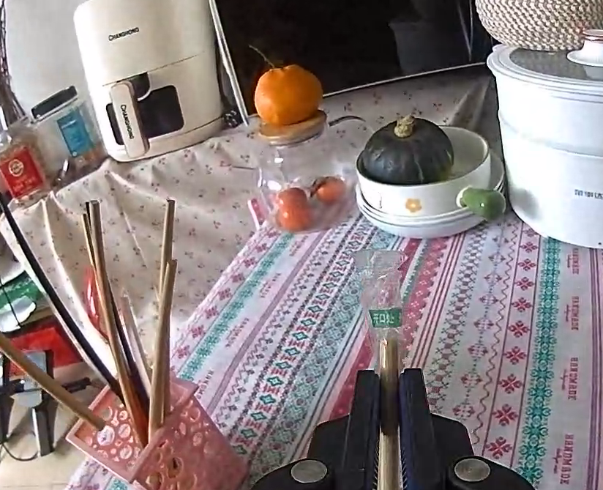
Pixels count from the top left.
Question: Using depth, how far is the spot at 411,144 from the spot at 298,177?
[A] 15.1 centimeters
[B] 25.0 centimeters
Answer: [A]

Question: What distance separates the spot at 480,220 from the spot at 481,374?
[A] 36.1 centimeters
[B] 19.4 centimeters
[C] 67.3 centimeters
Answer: [B]

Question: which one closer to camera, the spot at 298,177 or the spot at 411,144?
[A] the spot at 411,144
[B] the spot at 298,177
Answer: [A]

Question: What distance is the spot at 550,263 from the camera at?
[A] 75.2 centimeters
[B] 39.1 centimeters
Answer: [B]

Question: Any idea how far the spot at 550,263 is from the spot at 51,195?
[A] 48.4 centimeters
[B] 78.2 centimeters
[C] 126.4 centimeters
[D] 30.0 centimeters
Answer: [B]

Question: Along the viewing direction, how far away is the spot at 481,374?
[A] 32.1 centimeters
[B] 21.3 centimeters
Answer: [A]

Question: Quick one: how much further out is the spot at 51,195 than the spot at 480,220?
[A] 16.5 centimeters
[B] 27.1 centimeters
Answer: [B]

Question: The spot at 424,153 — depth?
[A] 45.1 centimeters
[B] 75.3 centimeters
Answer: [A]

